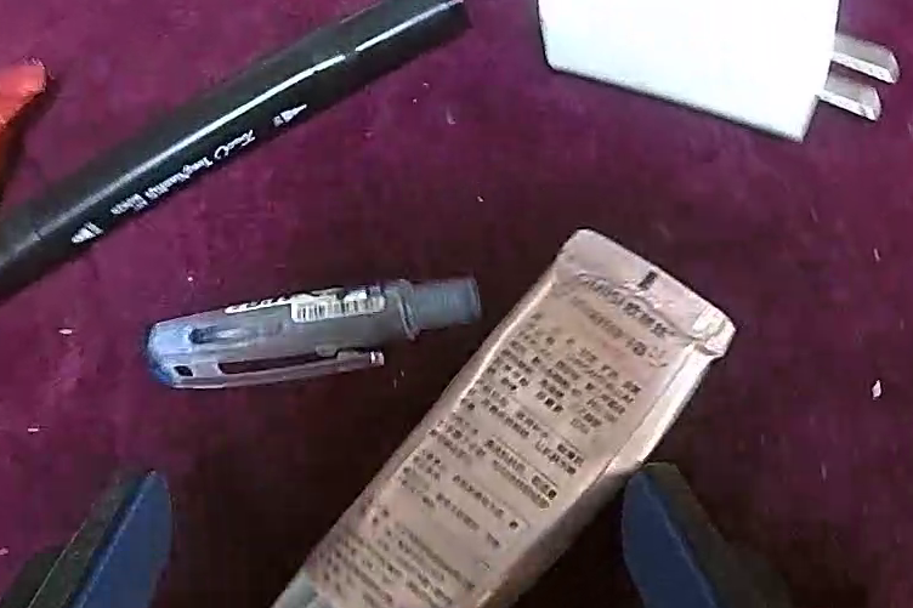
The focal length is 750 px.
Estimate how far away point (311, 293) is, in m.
0.155
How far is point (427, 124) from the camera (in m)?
0.163
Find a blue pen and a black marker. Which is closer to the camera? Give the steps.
Blue pen: pixel (310, 331), depth ≈ 14.5 cm
Black marker: pixel (200, 168), depth ≈ 16.9 cm
Compare the depths: 14.5 < 16.9
Closer: blue pen
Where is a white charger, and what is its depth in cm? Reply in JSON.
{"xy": [698, 22], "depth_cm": 13.0}
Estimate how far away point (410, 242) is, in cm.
15.4
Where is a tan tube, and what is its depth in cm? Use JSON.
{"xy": [480, 495], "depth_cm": 11.2}
